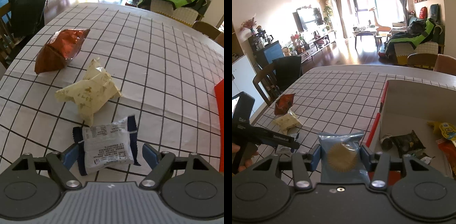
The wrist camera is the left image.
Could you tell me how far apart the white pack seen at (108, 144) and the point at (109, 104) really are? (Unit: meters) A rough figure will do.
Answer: ~0.07 m
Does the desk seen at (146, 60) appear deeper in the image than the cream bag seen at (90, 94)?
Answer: yes
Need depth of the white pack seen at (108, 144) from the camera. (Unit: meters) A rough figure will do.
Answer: ~0.15 m
